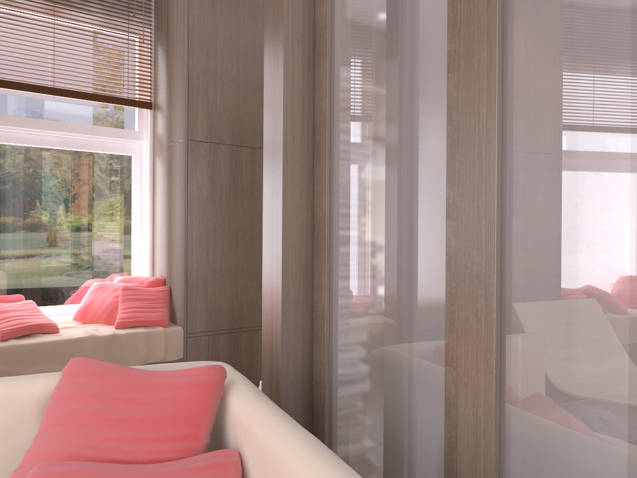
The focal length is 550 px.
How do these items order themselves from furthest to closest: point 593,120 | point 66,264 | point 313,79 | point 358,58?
point 66,264 > point 313,79 > point 358,58 > point 593,120

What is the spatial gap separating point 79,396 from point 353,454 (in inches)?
29.7

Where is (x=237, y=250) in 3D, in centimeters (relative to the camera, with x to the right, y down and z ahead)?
(-58, 8, 398)

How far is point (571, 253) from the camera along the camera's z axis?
811 millimetres

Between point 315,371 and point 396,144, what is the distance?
80cm

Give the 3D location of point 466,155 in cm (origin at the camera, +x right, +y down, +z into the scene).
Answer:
(27, -15, 101)

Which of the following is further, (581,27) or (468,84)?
(468,84)

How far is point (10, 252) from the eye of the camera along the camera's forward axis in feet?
12.3

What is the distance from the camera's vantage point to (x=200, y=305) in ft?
12.5

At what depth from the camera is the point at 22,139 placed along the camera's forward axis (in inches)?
149

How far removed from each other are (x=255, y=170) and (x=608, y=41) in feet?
11.2

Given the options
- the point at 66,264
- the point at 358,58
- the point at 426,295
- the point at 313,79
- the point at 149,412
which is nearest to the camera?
the point at 426,295

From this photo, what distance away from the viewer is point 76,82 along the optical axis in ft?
12.9

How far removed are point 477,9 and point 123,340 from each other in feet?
10.2

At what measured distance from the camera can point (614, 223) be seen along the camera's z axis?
75 centimetres

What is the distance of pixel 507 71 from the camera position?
933 mm

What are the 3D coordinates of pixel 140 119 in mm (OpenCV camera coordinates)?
(-1351, -911, 4195)

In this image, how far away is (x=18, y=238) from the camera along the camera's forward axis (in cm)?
379

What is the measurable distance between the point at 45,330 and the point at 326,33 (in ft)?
8.80

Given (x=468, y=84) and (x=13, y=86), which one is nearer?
(x=468, y=84)

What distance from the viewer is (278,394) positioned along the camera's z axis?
1758mm

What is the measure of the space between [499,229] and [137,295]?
327 centimetres

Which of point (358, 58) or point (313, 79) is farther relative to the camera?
point (313, 79)
